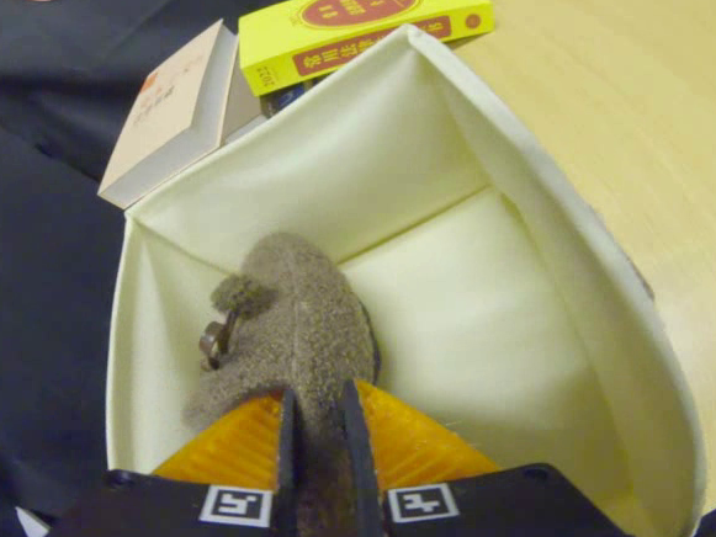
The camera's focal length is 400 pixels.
3D distance between the spot at pixel column 392, row 243 and the spot at pixel column 558, row 95 - 0.213 meters
farther item, the spot at pixel column 36, row 60 vs the spot at pixel column 392, row 243 - The spot at pixel column 36, row 60
deeper object, the spot at pixel column 33, row 237 vs the spot at pixel column 401, row 219 - The spot at pixel column 33, row 237
lens-to-spot at pixel column 38, row 9 distance - 0.370 meters
